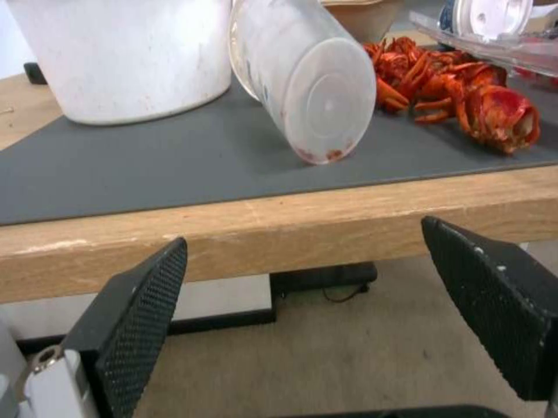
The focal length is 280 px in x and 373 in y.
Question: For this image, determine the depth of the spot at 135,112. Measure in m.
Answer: 0.263 metres

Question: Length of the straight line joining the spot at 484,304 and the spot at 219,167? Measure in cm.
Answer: 15.0 centimetres

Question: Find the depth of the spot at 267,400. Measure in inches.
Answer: 35.4 inches

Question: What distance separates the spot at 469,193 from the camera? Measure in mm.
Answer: 144 millimetres

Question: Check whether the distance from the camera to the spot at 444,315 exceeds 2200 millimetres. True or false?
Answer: false

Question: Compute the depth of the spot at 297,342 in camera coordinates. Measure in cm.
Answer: 103.5 centimetres

